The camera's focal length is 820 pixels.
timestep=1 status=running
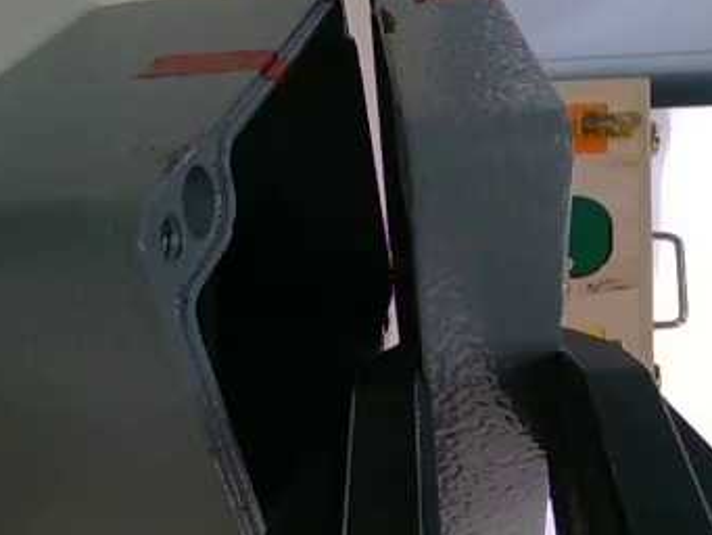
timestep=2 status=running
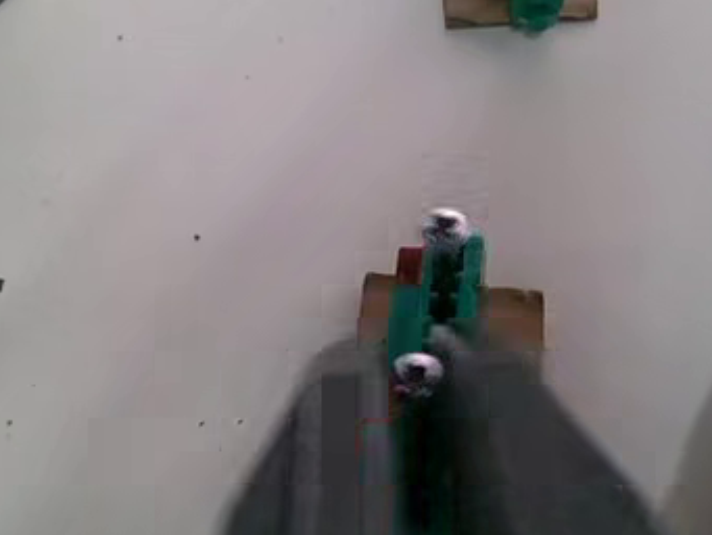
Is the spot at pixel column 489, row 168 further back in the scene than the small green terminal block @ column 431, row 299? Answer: yes
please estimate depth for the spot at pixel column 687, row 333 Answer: It's about 112 mm away.
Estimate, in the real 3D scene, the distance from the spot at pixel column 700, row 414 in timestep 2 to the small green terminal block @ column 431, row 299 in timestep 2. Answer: My estimate is 39 mm.
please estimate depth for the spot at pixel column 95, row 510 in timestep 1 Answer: About 98 mm from the camera.
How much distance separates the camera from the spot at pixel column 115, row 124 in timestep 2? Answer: Approximately 140 mm.
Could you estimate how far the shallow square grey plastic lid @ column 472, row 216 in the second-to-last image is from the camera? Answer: Maybe 80 mm.
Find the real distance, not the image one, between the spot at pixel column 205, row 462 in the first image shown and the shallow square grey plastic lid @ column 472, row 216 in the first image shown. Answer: It comes to 39 mm.
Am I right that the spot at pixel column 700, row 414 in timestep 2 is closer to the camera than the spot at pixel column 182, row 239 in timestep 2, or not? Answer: yes
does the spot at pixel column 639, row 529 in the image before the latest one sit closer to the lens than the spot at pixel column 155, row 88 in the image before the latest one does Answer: yes
